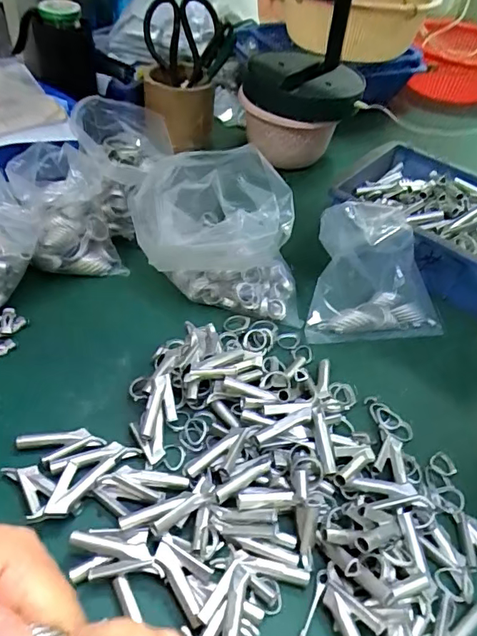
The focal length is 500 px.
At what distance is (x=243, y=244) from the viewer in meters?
0.441

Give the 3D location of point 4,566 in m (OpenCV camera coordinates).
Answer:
(-0.085, 0.090, 0.180)

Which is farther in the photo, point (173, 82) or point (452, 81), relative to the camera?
point (452, 81)

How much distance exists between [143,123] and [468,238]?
14.92 inches

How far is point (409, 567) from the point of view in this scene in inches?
13.12

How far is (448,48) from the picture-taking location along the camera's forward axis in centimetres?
89.9

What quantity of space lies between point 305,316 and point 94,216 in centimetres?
25.2

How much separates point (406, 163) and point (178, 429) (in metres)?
0.449

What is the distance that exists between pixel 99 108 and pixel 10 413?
0.345 metres

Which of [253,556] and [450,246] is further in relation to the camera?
[450,246]

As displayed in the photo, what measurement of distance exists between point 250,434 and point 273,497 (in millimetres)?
52

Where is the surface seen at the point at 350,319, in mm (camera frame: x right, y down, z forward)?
(112, 2, 498)

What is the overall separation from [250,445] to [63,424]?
0.500ft

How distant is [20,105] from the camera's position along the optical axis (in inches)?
23.96

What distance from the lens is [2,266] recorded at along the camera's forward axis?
45.9 centimetres

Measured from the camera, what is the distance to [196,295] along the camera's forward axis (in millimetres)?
504

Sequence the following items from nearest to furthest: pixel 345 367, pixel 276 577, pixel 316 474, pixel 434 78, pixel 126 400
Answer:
pixel 276 577 → pixel 316 474 → pixel 126 400 → pixel 345 367 → pixel 434 78

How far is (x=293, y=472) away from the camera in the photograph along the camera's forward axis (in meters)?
0.367

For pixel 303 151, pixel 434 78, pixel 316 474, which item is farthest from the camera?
pixel 434 78

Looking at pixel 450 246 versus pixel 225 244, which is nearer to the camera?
pixel 225 244

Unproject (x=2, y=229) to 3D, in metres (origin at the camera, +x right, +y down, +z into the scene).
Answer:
(-0.214, -0.081, 0.452)

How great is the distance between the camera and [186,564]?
32.8 centimetres

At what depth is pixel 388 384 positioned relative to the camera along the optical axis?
47.7 cm
